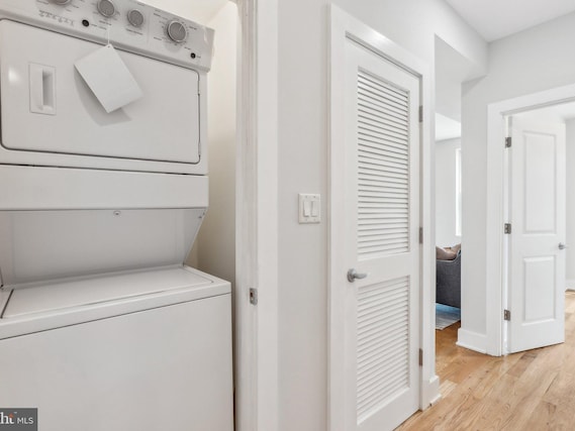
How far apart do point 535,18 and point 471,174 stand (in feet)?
3.89

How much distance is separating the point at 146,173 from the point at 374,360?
1370 millimetres

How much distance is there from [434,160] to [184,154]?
5.22 ft

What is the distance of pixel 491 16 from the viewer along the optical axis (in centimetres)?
232

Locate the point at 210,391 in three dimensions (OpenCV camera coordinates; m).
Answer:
(-0.25, 0.57, 1.06)

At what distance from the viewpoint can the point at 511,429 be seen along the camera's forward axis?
5.68 feet

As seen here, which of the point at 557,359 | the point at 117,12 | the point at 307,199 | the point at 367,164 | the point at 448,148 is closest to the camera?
the point at 117,12

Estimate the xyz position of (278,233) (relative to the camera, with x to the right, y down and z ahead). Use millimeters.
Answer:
(-34, 69, 1225)

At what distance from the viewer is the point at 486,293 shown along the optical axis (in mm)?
2682

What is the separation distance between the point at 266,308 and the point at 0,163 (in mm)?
873

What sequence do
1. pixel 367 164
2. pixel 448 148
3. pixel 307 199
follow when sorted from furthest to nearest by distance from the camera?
pixel 448 148
pixel 367 164
pixel 307 199

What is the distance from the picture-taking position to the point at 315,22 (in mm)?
1353

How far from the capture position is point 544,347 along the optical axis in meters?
2.76

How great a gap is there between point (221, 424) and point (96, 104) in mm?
1098

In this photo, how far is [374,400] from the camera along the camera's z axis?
5.35ft

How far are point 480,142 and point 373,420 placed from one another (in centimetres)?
233

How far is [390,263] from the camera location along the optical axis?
169cm

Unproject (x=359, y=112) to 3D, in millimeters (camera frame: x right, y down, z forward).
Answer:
(343, -491, 1542)

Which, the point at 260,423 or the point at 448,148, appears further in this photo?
the point at 448,148

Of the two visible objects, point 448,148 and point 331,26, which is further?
point 448,148

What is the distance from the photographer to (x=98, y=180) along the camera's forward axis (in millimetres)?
991

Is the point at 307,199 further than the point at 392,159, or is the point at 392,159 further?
the point at 392,159

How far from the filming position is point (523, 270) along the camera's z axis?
2680mm
